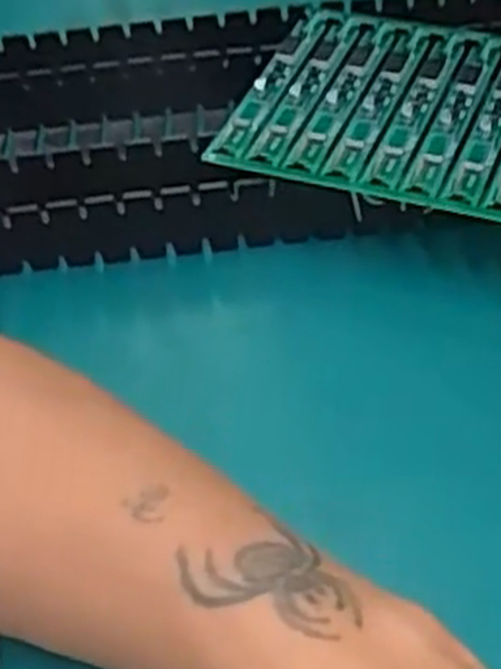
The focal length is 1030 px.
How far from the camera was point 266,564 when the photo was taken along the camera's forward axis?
27.1 centimetres

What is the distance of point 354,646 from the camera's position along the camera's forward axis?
250 mm

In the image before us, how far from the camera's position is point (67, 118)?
1.665ft

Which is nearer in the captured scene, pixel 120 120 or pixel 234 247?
pixel 234 247

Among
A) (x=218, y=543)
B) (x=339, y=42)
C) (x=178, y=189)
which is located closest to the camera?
(x=218, y=543)

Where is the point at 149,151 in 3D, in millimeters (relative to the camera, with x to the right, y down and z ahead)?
(-42, -77, 449)

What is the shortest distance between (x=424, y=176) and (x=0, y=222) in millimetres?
175

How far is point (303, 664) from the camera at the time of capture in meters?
0.246

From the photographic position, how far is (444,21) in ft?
1.627

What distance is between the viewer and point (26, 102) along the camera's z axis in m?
0.507

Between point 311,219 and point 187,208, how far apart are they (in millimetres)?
52

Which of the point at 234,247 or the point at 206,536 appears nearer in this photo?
the point at 206,536

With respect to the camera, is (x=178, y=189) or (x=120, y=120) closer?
(x=178, y=189)

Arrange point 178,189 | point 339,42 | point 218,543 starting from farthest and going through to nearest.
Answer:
point 339,42, point 178,189, point 218,543

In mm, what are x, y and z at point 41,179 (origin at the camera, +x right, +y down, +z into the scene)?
(-87, -64, 446)

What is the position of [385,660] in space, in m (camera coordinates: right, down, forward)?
(0.034, 0.081, 0.249)

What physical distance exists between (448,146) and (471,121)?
0.019 m

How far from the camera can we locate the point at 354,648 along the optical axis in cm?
25.0

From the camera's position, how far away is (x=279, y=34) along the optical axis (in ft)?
1.605

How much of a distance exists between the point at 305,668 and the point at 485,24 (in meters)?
0.345

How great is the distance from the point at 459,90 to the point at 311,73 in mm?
66

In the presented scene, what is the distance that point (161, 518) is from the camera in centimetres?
28.4

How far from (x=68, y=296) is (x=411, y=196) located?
150mm
